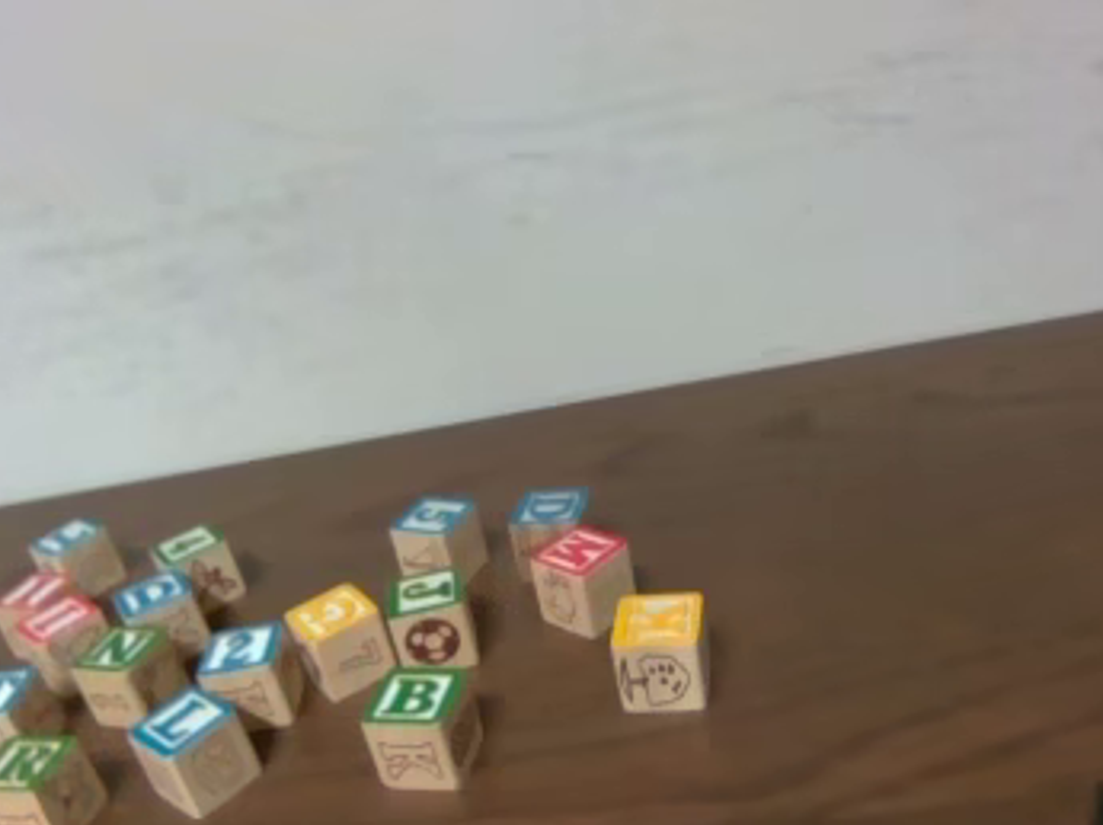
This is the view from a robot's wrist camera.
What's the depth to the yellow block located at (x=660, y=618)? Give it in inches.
approx. 14.5 in

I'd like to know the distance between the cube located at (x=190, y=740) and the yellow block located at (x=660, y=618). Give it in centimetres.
approx. 16.9 cm

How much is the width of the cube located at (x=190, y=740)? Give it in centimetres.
approx. 3.5 cm

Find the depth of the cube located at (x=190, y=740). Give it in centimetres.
approx. 35.9 cm

